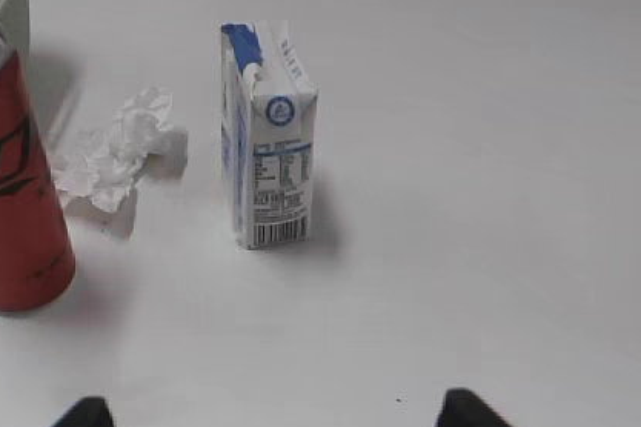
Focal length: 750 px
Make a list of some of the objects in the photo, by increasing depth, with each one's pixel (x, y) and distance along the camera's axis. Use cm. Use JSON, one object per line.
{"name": "white milk carton", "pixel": [268, 97], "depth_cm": 34.6}
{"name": "crumpled white tissue", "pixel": [102, 166], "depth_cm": 44.3}

